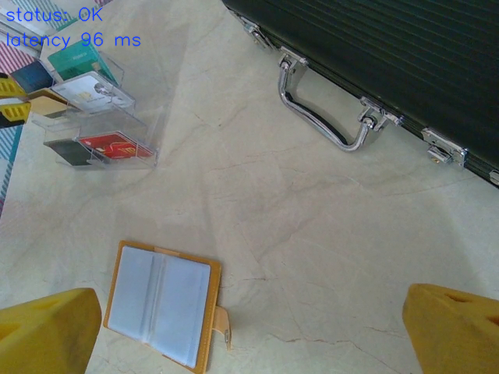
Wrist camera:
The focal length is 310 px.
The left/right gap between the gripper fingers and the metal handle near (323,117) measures 6.6cm right.
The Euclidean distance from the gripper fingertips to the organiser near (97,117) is 37.1cm.
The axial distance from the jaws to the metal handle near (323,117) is 20.2cm.
